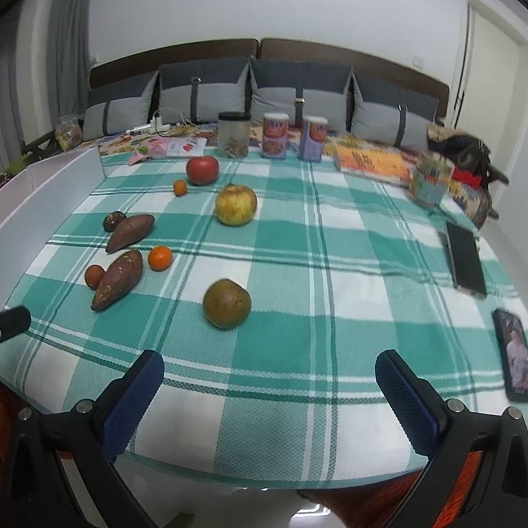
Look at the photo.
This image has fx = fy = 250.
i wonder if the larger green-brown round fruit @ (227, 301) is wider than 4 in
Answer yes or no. no
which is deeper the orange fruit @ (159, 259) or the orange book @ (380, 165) orange book
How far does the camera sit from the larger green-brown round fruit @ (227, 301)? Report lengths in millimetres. 231
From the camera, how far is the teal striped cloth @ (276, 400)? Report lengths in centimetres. 20.5
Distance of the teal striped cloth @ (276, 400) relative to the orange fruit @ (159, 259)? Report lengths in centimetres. 21.6
